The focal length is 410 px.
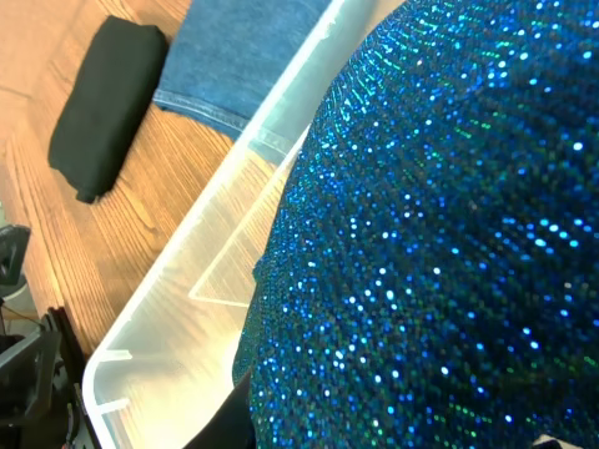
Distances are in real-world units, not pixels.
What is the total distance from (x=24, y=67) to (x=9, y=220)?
0.265m

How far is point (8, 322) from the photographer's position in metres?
0.354

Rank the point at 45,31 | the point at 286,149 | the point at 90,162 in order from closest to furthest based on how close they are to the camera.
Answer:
the point at 286,149
the point at 90,162
the point at 45,31

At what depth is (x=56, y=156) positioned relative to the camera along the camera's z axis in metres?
0.587

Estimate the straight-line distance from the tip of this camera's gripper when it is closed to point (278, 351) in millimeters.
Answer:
35

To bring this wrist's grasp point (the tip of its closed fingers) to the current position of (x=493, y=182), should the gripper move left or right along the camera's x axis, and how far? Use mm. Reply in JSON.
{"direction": "right", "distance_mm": 22}

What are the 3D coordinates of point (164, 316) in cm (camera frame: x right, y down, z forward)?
(-10.2, 6.9, 31.1)

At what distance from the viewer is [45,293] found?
621 mm

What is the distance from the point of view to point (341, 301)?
0.198ft

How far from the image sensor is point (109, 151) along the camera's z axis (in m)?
0.538

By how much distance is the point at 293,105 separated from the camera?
0.247 metres

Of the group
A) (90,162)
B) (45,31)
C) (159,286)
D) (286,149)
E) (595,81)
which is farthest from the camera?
(45,31)

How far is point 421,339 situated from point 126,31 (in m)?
0.610

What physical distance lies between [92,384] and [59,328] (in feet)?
0.990

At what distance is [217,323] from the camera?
41.4 cm

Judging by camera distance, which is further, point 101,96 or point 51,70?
point 51,70

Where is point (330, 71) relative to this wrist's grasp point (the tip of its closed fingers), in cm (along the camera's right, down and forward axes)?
(1.4, -12.7, 14.8)

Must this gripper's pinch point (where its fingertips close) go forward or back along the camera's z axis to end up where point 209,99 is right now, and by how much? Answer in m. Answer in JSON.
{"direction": "forward", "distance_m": 0.313}

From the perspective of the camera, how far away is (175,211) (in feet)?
1.603

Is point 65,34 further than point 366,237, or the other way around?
point 65,34

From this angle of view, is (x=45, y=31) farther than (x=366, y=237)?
Yes

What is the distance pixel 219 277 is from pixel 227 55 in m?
0.223

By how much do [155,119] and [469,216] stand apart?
54.6 cm

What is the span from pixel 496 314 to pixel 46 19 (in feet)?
2.814

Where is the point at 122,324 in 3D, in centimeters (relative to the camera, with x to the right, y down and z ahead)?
(-12.6, 7.2, 29.7)

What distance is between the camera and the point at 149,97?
538 millimetres

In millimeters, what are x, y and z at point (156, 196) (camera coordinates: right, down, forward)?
(-176, -35, 512)
